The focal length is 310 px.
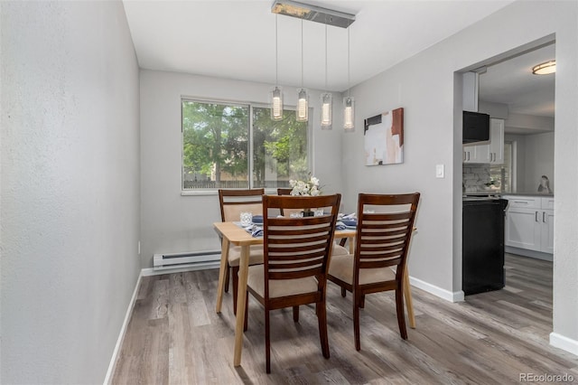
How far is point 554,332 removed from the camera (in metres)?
2.13

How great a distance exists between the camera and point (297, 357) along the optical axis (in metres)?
1.97

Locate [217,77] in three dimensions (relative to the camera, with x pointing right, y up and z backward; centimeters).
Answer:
(-91, 146, -399)

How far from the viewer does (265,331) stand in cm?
181

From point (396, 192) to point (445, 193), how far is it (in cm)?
69

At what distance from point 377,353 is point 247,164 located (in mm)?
2919

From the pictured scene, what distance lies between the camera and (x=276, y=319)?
8.31 feet

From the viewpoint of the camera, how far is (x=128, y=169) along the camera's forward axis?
104 inches

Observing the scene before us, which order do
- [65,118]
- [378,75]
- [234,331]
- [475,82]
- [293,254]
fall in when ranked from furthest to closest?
[378,75]
[475,82]
[234,331]
[293,254]
[65,118]

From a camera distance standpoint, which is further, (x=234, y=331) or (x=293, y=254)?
(x=234, y=331)

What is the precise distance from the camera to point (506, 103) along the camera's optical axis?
5.19m

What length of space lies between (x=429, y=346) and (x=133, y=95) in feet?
10.6

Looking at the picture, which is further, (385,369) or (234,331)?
(234,331)

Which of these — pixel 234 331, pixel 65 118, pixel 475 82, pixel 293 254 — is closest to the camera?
pixel 65 118

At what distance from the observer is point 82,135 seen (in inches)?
48.3

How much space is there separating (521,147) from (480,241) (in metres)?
4.81

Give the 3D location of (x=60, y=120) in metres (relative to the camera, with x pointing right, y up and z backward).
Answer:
(-0.71, 0.22, -0.97)

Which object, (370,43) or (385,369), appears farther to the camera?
(370,43)

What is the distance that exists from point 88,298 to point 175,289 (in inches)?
80.0

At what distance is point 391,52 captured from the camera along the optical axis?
328 cm

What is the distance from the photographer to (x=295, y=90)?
4391 millimetres

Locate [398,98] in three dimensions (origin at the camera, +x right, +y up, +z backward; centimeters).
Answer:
(124, 106, -355)

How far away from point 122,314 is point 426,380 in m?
1.99
